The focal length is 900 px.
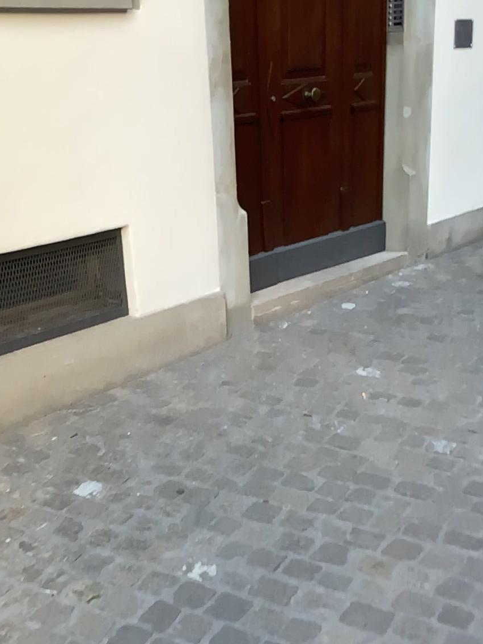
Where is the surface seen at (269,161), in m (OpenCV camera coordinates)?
(0.13, -0.76, 4.36)

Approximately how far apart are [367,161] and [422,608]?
10.7 feet

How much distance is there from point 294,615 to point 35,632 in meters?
0.61

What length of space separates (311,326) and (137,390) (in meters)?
1.05

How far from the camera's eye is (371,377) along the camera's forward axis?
11.6 feet

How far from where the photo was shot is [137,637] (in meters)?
2.02

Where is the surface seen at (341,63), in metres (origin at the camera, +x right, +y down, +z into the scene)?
(0.50, -1.30, 4.68)

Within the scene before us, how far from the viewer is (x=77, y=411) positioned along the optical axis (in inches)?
130

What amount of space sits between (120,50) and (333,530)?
1.93 m

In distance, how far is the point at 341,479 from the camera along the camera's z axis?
9.01ft

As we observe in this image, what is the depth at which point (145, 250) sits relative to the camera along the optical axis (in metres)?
3.61

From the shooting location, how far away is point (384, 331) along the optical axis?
409 cm

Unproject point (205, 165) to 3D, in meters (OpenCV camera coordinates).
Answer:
(-0.15, -0.65, 3.83)

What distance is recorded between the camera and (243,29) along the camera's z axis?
4.14 meters

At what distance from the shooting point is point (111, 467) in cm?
286

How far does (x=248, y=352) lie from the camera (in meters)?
3.86
